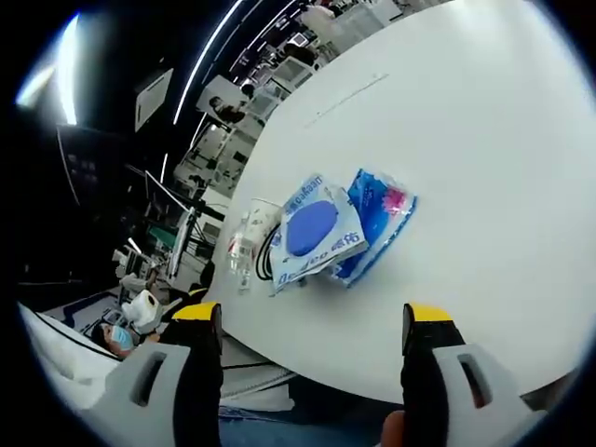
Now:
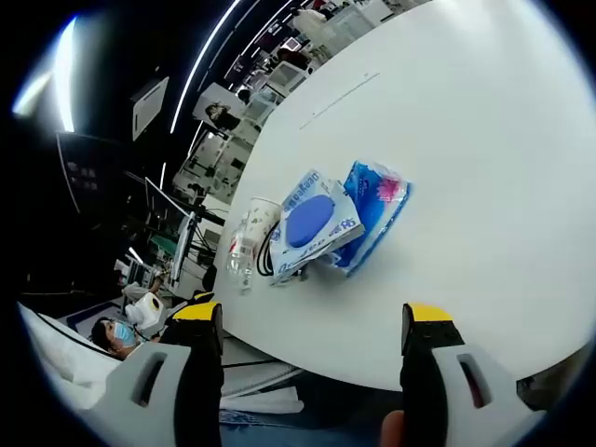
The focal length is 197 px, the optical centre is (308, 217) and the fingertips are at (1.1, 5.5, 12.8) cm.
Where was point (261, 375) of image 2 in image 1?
[259, 378]
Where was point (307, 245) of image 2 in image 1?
[309, 256]
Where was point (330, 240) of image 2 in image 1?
[332, 255]
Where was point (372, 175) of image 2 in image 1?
[378, 185]
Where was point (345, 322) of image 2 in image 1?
[344, 332]
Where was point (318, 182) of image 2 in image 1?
[321, 186]
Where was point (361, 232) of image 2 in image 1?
[365, 248]
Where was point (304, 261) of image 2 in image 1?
[305, 274]
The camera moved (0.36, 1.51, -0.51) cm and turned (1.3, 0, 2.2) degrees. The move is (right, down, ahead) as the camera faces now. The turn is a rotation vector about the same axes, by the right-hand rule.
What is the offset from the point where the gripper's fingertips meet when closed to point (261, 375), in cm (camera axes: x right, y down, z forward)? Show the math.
Same point in image 1: (259, 378)
Lens distortion: too large to triangulate
Depth ≈ 20.3 cm
Right of the camera ≈ -6.6 cm
Down from the camera ≈ 22.1 cm
Offset = (right, down, depth) - fingertips = (-6.6, 22.1, 20.3) - (1.1, 5.5, 12.8) = (-7.7, 16.6, 7.5) cm
If I closed now, would that point be between the fingertips? no
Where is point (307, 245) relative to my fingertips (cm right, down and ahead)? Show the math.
Same point in image 1: (309, 256)
Lens distortion: small
Without the rotation = (309, 256) rotated by (-1.3, 0, -2.2) degrees = (311, 261)
Parallax in y = 261 - 245 = 16 px
Pixels from centre = 261 - 217 = 44 px
Depth = (focal length · move down - pixels from centre · move ahead) / parallax = (197 · 1.51 - 44 · (-0.51)) / 16 = (297.47 - (-22.44)) / 16 = 319.91 / 16 = 20.0 cm
Right of the camera = (x - centre x) · depth / focal length = (307 - 308) · 20.0 / 197 = -0.1 cm
Down from the camera = (y - centre y) · depth / focal length = (245 - 217) · 20.0 / 197 = 2.8 cm
Offset = (right, down, depth) - fingertips = (-0.1, 2.8, 20.0) - (1.1, 5.5, 12.8) = (-1.2, -2.7, 7.2) cm
If I closed now, would that point be between the fingertips? no
